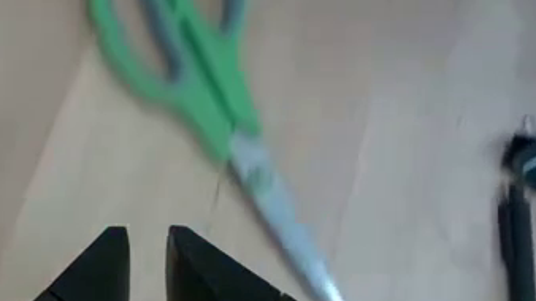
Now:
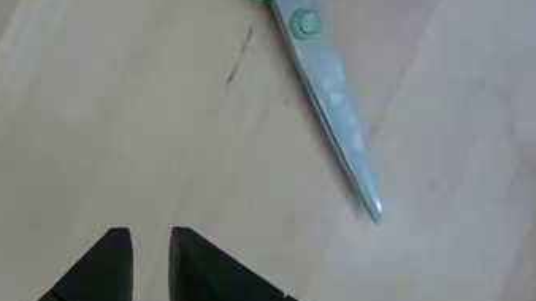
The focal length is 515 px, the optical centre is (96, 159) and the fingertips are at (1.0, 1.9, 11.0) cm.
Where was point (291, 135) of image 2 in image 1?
[264, 269]
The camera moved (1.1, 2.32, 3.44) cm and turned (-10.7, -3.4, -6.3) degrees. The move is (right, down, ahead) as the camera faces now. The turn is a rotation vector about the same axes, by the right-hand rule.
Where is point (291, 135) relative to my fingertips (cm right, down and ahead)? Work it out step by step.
In image 1: (264, 269)
Lens distortion: small
Without the rotation = (264, 269) rotated by (10.7, 3.4, 6.3) degrees = (286, 192)
Parallax in y = 192 - 135 = 57 px
Pixels from centre = 192 - 159 = 33 px
Depth = (focal length * move down - pixels from centre * move ahead) / parallax = (515 * 2.32 - 33 * 3.44) / 57 = (1194.8 - 113.52) / 57 = 1081.28 / 57 = 19.0 cm
Right of the camera = (x - centre x) * depth / focal length = (291 - 96) * 19.0 / 515 = 7.2 cm
Down from the camera = (y - centre y) * depth / focal length = (135 - 159) * 19.0 / 515 = -0.9 cm
Offset = (right, down, depth) - fingertips = (7.2, -0.9, 19.0) - (1.0, 1.9, 11.0) = (6.2, -2.8, 8.0) cm
Between the fingers? no
